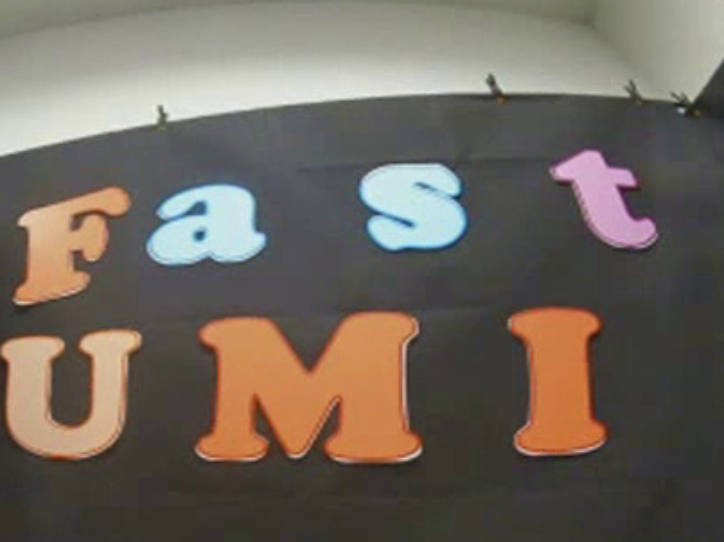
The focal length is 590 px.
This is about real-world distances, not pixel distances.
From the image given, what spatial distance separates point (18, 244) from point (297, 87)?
0.872m

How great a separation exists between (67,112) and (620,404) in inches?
63.64

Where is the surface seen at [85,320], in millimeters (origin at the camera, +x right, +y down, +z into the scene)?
(-535, 104, 1052)

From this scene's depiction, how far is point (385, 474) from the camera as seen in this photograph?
909 millimetres

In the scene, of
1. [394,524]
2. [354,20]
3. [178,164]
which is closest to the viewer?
[394,524]

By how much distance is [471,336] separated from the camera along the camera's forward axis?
3.293 feet

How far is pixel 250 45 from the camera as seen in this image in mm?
1629

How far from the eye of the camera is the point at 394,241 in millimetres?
1088

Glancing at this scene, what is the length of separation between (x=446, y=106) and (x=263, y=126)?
0.396m

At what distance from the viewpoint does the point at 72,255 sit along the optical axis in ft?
3.683

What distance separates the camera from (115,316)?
1.051 metres

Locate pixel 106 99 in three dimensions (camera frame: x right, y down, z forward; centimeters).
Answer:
(-68.1, -59.8, 153.8)

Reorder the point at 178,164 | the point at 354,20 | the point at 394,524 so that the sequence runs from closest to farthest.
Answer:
the point at 394,524 < the point at 178,164 < the point at 354,20

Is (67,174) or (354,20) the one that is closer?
(67,174)

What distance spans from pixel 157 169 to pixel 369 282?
0.534 meters

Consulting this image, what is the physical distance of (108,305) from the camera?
41.83 inches

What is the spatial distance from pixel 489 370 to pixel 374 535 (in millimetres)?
361

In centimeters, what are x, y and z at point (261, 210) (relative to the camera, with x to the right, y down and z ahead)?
(-18.9, -13.4, 113.1)

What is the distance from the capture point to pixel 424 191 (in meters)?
1.132

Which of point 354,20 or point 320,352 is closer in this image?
point 320,352

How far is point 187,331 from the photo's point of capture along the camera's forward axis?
102.8cm

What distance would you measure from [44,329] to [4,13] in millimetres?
1446

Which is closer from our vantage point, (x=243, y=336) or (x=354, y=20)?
(x=243, y=336)
